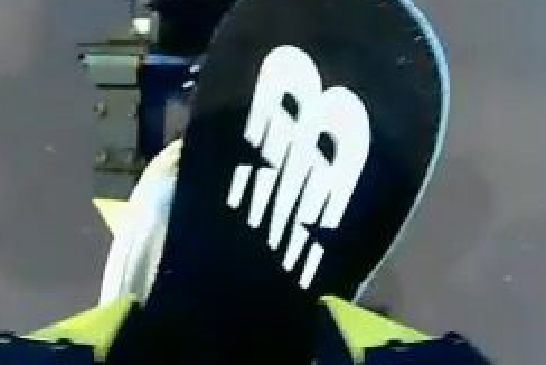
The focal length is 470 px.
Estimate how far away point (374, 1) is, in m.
0.091
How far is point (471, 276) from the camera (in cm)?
23.0
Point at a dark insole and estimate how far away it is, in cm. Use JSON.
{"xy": [321, 92], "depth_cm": 10.3}
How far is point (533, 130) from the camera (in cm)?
23.7
